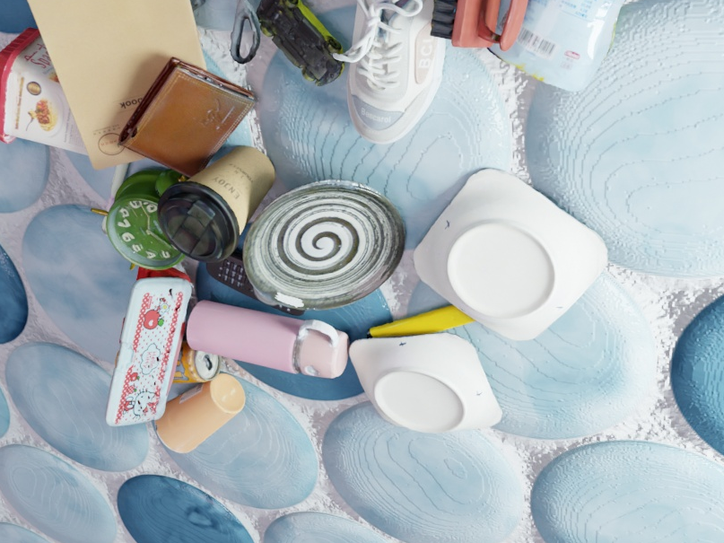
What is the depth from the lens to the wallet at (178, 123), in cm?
86.5
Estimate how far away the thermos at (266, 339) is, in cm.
100.8
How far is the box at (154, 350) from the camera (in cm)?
103.4
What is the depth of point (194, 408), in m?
1.099
